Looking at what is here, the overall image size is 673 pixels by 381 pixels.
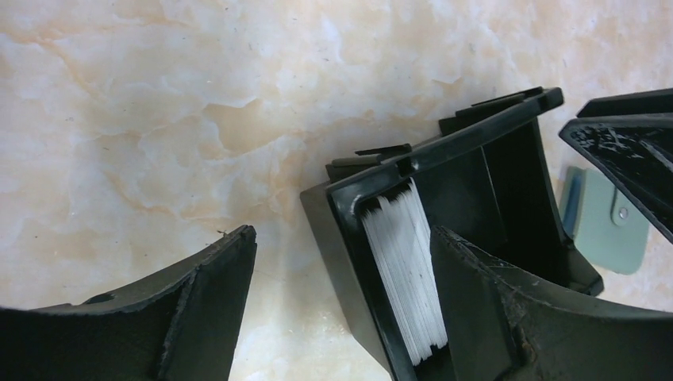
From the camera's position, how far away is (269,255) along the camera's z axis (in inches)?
7.71

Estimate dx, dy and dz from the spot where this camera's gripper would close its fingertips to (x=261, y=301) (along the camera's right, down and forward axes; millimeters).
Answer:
(-46, 44, 46)

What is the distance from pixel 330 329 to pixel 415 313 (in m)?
0.07

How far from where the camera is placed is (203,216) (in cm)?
18.1

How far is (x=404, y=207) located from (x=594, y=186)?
22.6cm

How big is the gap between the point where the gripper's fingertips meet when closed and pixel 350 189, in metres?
0.03

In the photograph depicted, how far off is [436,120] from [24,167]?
0.749ft

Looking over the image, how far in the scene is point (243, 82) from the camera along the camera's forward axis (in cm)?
18.7

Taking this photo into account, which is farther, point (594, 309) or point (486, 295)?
point (486, 295)

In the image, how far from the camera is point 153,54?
0.555 ft

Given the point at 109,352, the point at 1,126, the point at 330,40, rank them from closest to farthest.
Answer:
1. the point at 109,352
2. the point at 1,126
3. the point at 330,40

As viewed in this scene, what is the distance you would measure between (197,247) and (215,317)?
0.286 feet

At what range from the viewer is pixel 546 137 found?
28.5 cm

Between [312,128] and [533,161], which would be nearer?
[312,128]

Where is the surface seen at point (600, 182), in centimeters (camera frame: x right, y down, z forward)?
(22.5, -0.7, 29.5)

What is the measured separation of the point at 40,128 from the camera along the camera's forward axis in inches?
6.00

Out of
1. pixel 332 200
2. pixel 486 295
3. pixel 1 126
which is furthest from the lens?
pixel 1 126

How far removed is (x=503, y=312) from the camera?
8.2 cm

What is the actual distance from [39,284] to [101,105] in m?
0.09

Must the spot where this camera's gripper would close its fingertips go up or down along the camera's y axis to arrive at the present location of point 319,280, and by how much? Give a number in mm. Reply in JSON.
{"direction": "down", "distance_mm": 36}

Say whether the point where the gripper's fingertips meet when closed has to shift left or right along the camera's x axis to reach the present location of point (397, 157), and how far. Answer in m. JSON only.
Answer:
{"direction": "right", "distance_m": 0.022}

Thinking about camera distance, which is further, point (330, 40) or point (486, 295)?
point (330, 40)

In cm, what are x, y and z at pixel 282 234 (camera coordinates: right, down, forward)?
(-3.4, 2.5, 19.9)

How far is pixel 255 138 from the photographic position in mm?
191

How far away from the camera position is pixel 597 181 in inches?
11.58

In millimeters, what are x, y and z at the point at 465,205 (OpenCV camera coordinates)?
(89, 11, 247)

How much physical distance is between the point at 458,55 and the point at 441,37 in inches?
0.71
